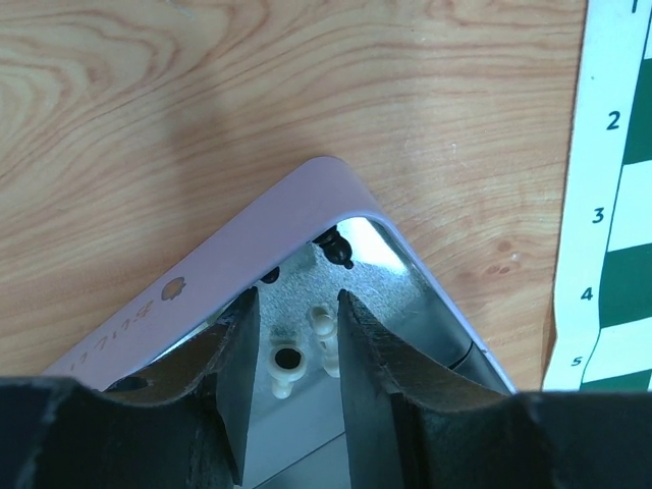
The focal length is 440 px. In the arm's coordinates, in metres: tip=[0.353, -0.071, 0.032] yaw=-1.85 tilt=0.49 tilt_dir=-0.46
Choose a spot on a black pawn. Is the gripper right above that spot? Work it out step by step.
Black pawn: at (334, 245)
Going straight down, the gripper lands at: (293, 273)
Gap right in the image ≈ 0.014 m
Gap up in the image ≈ 0.013 m
Image right, in the arm's axes = (cos(yaw), sin(yaw)) = (cos(-1.85), sin(-1.85)) = (-0.276, -0.961)
Image up, in the arm's axes = (-sin(yaw), cos(yaw)) = (0.961, -0.276)
Move = gap right * image right + gap up * image up = 0.014 * (-0.276, -0.961) + 0.013 * (0.961, -0.276) = (0.009, -0.017) m
Goal = tip + move = (0.353, -0.071) + (0.009, -0.017) = (0.362, -0.088) m
Distance to move = sqrt(0.009^2 + (-0.017)^2) = 0.019 m
Lined up (within 0.02 m)? 0.019 < 0.02, so yes
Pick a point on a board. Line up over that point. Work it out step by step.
Board: at (641, 274)
Going straight down, the gripper lands at: (293, 273)
Gap right in the image ≈ 0.150 m
Gap up in the image ≈ -0.008 m
Image right, in the arm's axes = (cos(yaw), sin(yaw)) = (cos(-1.85), sin(-1.85)) = (-0.276, -0.961)
Image up, in the arm's axes = (-sin(yaw), cos(yaw)) = (0.961, -0.276)
Move = gap right * image right + gap up * image up = 0.150 * (-0.276, -0.961) + (-0.008) * (0.961, -0.276) = (-0.049, -0.142) m
Goal = tip + move = (0.353, -0.071) + (-0.049, -0.142) = (0.304, -0.213) m
Distance to move = sqrt((-0.049)^2 + (-0.142)^2) = 0.150 m
Lined up before moving (within 0.02 m)? 0.150 >= 0.02, so no
